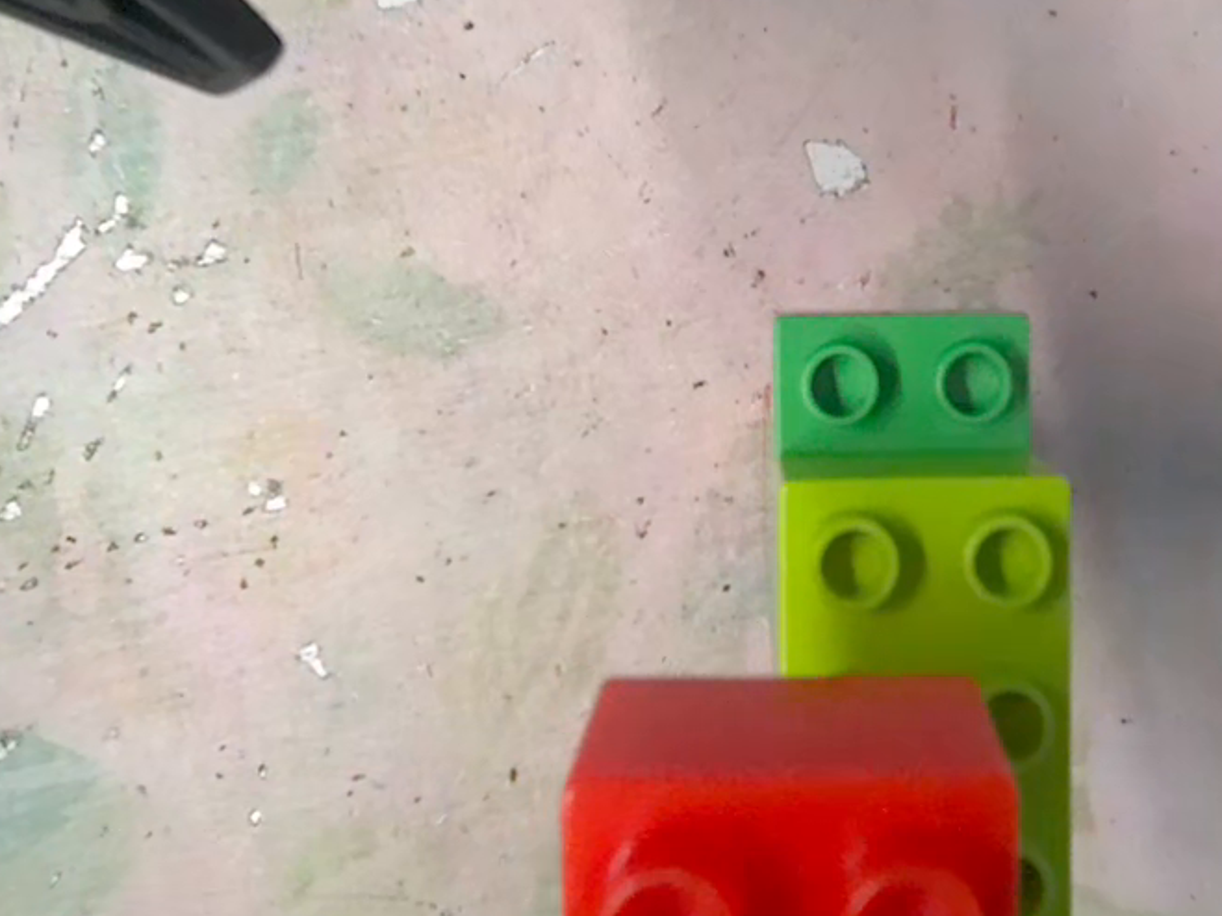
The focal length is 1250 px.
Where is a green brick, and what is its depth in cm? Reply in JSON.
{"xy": [898, 394], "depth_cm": 14.0}
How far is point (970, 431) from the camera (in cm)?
14.0
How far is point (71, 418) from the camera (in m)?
0.25
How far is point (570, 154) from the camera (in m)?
0.25
